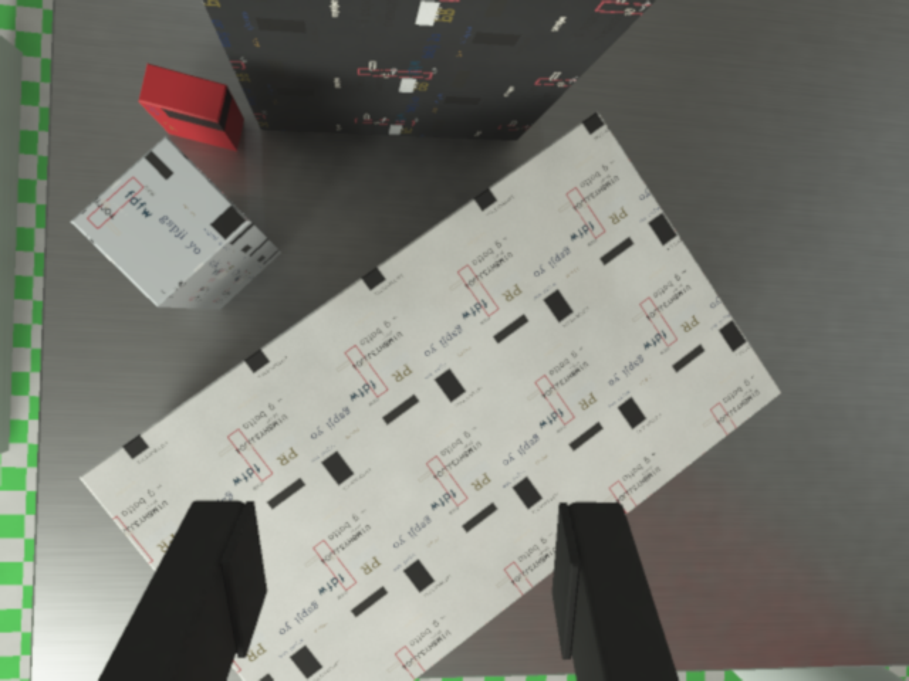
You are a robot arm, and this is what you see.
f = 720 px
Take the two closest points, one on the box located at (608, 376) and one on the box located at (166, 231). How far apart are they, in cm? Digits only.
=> 3.2
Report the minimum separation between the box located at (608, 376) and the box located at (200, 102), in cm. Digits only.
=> 9.6
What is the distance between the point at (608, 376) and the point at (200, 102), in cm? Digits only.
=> 22.0
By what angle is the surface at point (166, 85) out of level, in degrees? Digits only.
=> 0
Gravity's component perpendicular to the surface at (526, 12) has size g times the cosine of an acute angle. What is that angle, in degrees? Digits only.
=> 90
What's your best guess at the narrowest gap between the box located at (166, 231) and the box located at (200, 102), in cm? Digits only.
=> 2.5
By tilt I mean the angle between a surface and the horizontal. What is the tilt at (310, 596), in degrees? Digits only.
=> 0
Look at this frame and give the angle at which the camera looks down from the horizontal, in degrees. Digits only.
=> 81
